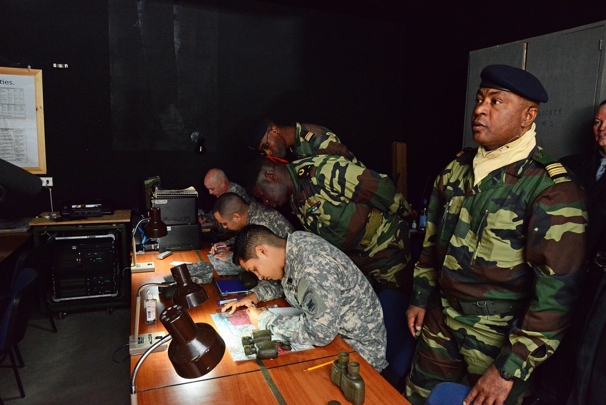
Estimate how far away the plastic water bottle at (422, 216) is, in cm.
413.3
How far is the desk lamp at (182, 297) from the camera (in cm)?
129.8
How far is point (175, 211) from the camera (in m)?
3.533
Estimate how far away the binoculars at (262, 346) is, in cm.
168.7
